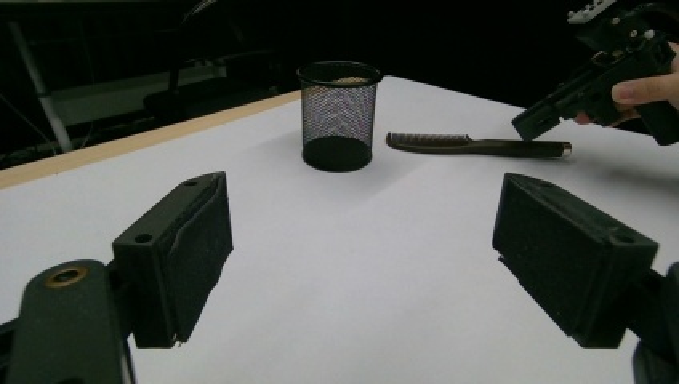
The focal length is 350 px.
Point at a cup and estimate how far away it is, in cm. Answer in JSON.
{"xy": [338, 84], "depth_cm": 32.9}
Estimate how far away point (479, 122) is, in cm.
52.6
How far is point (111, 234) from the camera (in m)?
0.29
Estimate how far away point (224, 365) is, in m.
0.20
